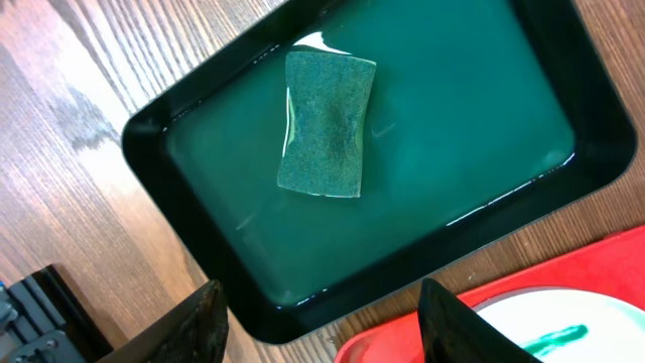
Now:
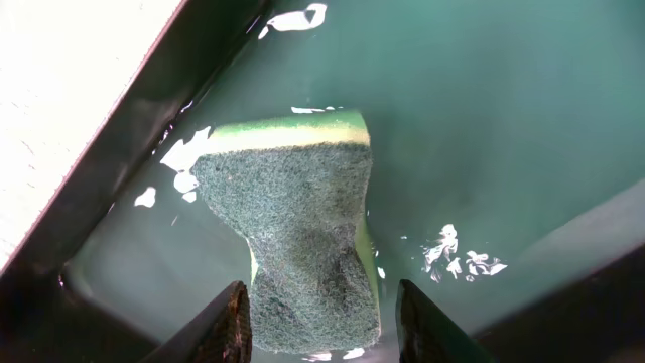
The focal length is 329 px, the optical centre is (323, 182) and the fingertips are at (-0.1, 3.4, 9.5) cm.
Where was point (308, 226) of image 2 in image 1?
[334, 104]
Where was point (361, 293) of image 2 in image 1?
[352, 162]
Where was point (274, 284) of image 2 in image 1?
[309, 136]
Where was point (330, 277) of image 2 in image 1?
[336, 146]
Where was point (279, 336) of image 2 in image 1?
[298, 177]
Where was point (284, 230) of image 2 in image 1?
[322, 99]
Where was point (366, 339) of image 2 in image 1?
[349, 191]
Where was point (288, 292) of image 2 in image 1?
[313, 145]
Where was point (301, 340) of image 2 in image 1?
[310, 182]
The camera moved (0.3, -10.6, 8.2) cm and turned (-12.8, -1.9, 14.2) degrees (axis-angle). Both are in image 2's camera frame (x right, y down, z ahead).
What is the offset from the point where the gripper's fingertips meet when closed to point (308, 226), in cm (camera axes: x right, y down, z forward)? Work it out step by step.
Match in image 1: (334, 104)
Lens distortion: small
With the camera's turn undone = (334, 104) rotated by (12.8, 1.9, -14.2) degrees = (315, 19)
Shift in y = 19 - 226 = -207 px
Pixels from centre = 19 - 182 = -163 px
Depth = (focal length * move down - pixels from centre * move ahead) / shift = (329 * (-10.6) - (-163) * 8.2) / (-207) = (-3487.4 - (-1336.6)) / (-207) = -2150.8 / (-207) = 10.4 cm
Right of the camera = (x - centre x) * depth / focal length = (308 - 323) * 10.4 / 329 = -0.5 cm
Down from the camera = (y - centre y) * depth / focal length = (226 - 182) * 10.4 / 329 = 1.4 cm
From the fingertips = (right, down, depth) - fingertips = (-0.5, 1.4, 10.4) - (-0.1, 3.4, 9.5) = (-0.4, -2.0, 0.9) cm
Would closing now pinch that exact spot? no
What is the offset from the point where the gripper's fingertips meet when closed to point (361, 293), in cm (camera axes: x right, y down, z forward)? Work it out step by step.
Match in image 1: (352, 162)
Lens distortion: small
With the camera's turn undone = (352, 162) rotated by (12.8, 1.9, -14.2) degrees = (349, 78)
Shift in y = 78 - 293 = -215 px
Pixels from centre = 78 - 182 = -104 px
Depth = (focal length * move down - pixels from centre * move ahead) / shift = (329 * (-10.6) - (-104) * 8.2) / (-215) = (-3487.4 - (-852.8)) / (-215) = -2634.6 / (-215) = 12.3 cm
Right of the camera = (x - centre x) * depth / focal length = (361 - 323) * 12.3 / 329 = 1.4 cm
Down from the camera = (y - centre y) * depth / focal length = (293 - 182) * 12.3 / 329 = 4.1 cm
From the fingertips = (right, down, depth) - fingertips = (1.4, 4.1, 12.3) - (-0.1, 3.4, 9.5) = (1.5, 0.7, 2.8) cm
Would closing now pinch that exact spot? no
